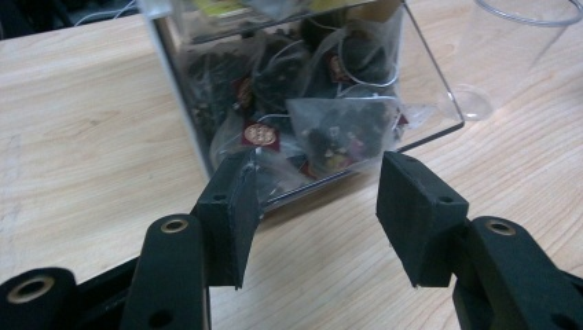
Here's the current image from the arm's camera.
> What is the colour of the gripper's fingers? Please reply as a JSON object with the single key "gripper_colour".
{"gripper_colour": "black"}
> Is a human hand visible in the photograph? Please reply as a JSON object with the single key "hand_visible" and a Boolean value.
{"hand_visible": false}
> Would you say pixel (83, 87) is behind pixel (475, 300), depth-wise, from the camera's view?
yes
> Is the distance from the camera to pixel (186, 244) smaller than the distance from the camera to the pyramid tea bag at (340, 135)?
yes
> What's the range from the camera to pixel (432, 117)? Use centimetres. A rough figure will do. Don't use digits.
twenty-seven centimetres
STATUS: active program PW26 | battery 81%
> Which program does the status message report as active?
PW26
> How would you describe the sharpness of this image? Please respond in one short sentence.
The image is somewhat soft and grainy, although the main objects remain recognisable.
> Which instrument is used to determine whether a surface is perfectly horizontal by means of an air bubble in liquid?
A spirit level
